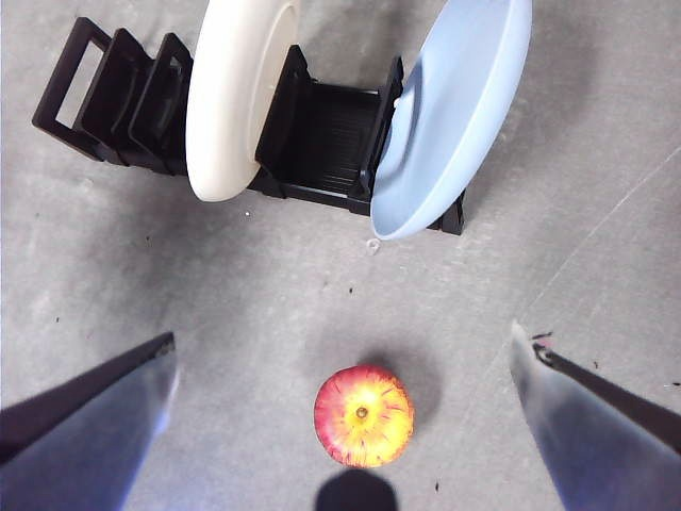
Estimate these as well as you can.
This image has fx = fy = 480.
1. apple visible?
yes
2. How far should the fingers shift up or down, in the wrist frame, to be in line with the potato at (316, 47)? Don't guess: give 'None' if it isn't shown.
None
